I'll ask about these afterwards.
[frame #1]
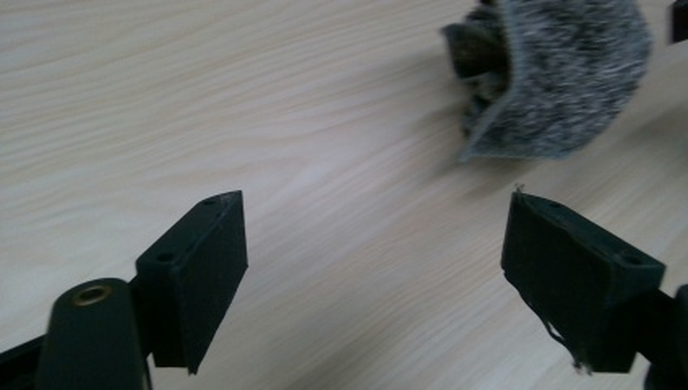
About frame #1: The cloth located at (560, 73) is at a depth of 14.2 centimetres.
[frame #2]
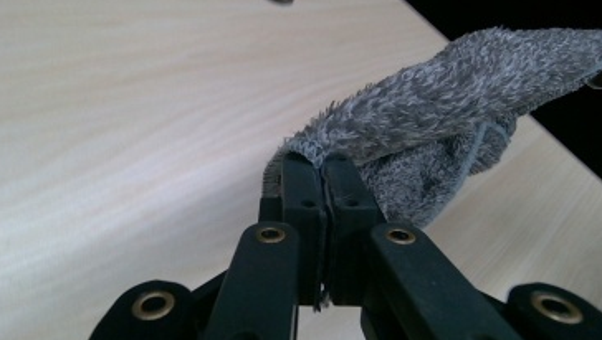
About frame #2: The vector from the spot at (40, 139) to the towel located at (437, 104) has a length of 23.8 centimetres.
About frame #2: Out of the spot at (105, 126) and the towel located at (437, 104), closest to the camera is the towel located at (437, 104).
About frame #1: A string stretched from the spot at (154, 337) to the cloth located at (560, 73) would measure 16.4 centimetres.
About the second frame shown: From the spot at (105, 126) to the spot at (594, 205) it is 54.6 centimetres.
